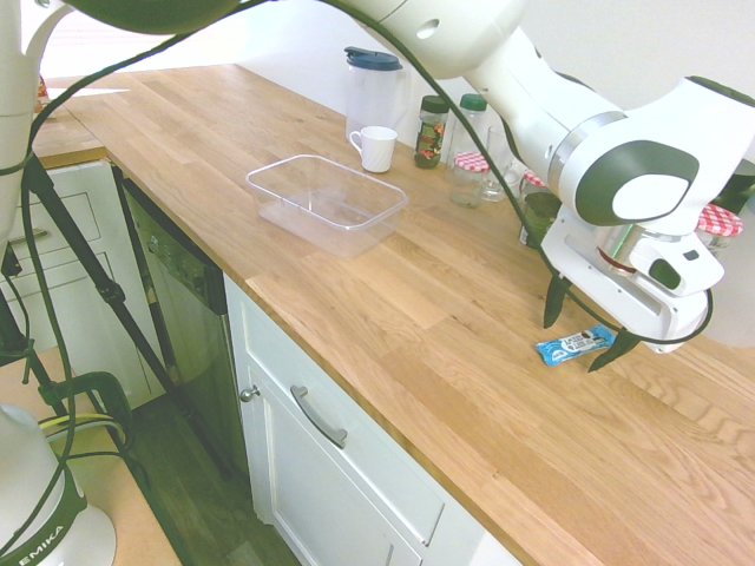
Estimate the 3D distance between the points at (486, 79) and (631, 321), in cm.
31.1
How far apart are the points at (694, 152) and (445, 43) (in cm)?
25.6
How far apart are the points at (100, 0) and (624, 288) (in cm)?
52.4
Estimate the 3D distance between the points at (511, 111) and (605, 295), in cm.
24.4
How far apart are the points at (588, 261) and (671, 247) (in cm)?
10.1
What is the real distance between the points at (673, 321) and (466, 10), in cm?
38.2
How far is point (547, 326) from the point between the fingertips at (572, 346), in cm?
4.1
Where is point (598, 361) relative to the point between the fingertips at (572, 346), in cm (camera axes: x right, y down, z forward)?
1.3, 1.3, -4.6
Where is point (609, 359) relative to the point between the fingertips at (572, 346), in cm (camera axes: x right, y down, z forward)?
1.9, 0.7, -6.1
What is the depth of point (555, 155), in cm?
42.3
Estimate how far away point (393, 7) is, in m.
0.26
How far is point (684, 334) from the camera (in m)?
0.47
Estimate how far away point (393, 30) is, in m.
0.27
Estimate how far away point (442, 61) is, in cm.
28.6
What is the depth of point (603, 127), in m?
0.39
